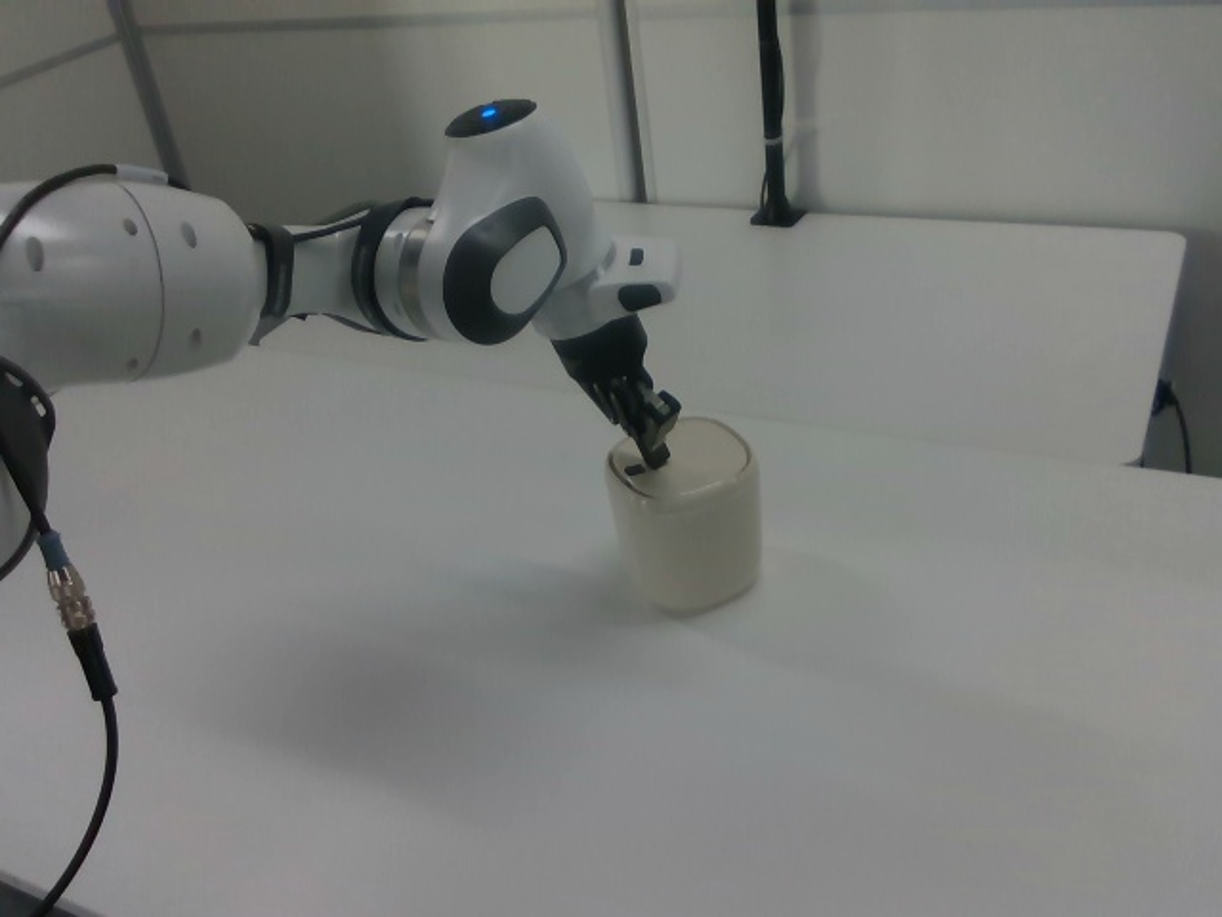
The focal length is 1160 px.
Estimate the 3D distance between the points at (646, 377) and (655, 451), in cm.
9.6
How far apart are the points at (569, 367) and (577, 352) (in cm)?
2.4
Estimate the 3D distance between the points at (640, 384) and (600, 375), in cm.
3.8
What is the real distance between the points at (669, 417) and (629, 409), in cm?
4.2
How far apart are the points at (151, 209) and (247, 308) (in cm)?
7.3
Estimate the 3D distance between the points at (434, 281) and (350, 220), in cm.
11.2
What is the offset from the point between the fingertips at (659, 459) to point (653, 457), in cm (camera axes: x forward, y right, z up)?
-1.6, -0.6, 0.2
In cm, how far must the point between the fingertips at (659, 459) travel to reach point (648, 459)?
1.8
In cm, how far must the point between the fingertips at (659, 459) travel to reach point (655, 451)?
2.6
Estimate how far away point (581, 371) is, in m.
0.944
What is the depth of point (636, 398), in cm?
95.9
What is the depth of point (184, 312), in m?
0.617
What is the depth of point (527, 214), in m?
0.809
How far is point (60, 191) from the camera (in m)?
0.592
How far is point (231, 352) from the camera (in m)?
0.666
